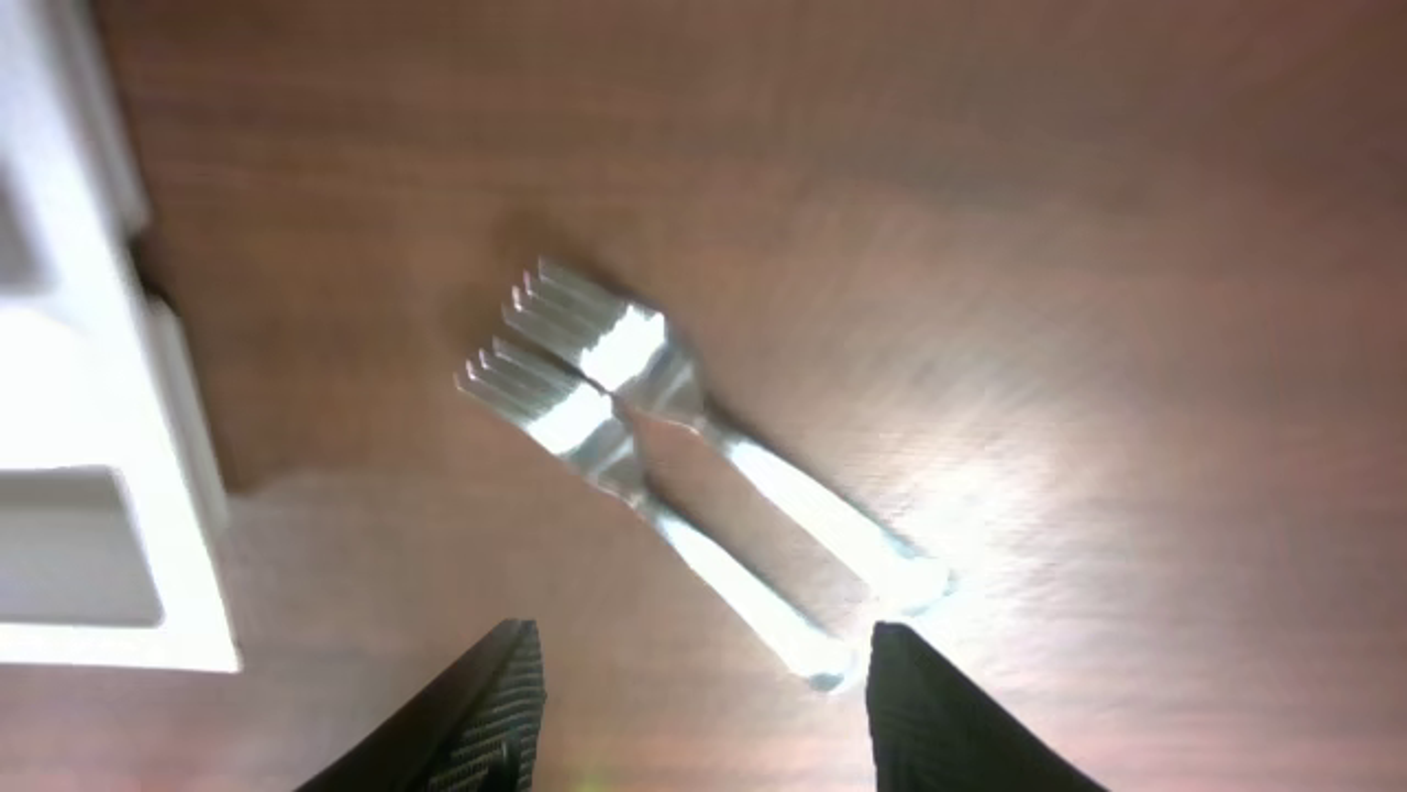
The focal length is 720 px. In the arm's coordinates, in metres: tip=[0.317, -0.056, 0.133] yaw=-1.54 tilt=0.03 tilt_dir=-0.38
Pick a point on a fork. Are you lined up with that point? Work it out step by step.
Fork: pixel (544, 399)
Where the gripper would land: (695, 327)
Error right in the picture ≈ -0.050 m
Error up in the picture ≈ -0.025 m
Picture right, in the arm's axes = (cos(yaw), sin(yaw)) = (cos(-1.54), sin(-1.54)) = (0.031, -1.000)
Picture up, in the arm's axes = (-sin(yaw), cos(yaw)) = (1.000, 0.031)
Move = error right · picture right + error up · picture up = -0.050 · (0.031, -1.000) + (-0.025) · (1.000, 0.031) = (-0.027, 0.049) m
New position = tip + move = (0.317, -0.056) + (-0.027, 0.049) = (0.290, -0.007) m
Length of the move = √((-0.027)² + 0.049²) = 0.056 m
Lined up (within 0.02 m)? 0.056 ≥ 0.02, so no
